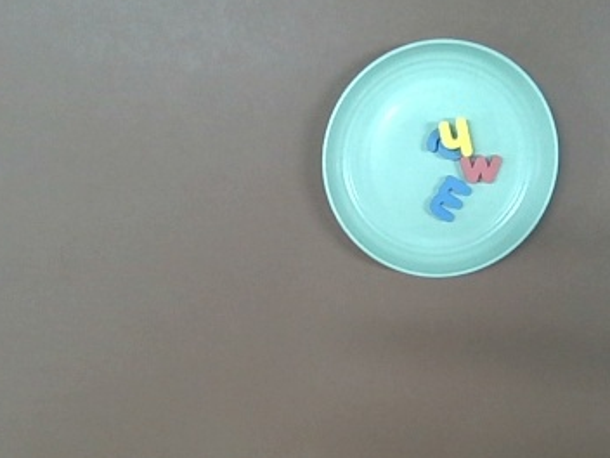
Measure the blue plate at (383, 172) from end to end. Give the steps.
True size: about 19.9 cm
Endpoints: (440, 40), (440, 276)
Apparent size = 276 - 40 = 236 px
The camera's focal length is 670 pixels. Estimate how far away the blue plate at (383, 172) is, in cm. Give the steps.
Distance = focal length * true size / apparent size = 670 * 19.9 / 236 = 56.5 cm
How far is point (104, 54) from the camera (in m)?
0.58
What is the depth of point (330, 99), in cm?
58.4
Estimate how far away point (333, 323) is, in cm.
63.8
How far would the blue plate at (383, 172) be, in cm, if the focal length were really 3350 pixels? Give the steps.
Distance = focal length * true size / apparent size = 3350 * 19.9 / 236 = 282.5 cm
